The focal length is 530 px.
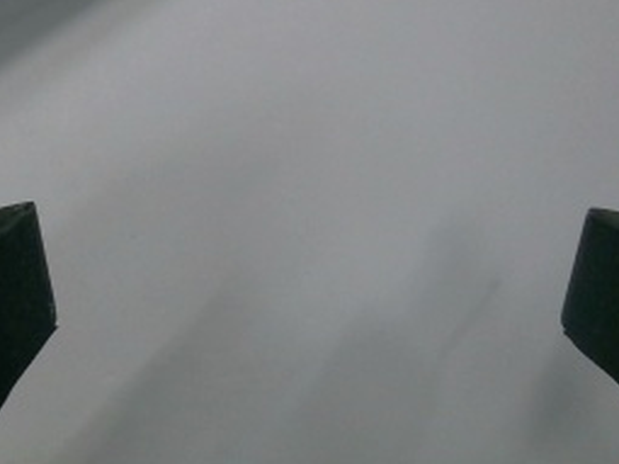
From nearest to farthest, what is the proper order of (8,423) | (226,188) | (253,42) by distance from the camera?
(8,423) → (226,188) → (253,42)

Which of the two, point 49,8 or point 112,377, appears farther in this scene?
point 49,8

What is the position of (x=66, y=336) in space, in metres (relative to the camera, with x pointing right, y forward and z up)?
(-0.060, 0.126, -0.026)

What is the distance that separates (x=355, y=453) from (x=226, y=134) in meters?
0.094

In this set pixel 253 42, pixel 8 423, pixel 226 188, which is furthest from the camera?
pixel 253 42

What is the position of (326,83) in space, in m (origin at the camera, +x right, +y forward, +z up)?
(0.005, 0.167, 0.047)

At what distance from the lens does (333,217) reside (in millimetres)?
144

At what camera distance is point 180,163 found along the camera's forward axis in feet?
0.499

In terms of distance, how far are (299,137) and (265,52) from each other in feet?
0.122

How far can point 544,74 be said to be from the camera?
17.0 cm

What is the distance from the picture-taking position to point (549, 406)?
0.396 feet

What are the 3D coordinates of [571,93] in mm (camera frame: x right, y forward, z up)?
(79, 166, 42)

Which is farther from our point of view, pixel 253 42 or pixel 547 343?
pixel 253 42

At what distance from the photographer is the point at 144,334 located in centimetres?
12.7

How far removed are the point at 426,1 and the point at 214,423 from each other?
153 millimetres

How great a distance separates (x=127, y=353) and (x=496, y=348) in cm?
8.8

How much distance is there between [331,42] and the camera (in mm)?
176

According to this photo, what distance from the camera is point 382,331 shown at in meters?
0.128

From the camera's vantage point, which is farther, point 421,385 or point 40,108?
point 40,108

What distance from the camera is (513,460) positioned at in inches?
4.52

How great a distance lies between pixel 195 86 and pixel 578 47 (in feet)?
0.406

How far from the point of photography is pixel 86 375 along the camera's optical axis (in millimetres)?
122

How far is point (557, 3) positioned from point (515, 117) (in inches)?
2.15
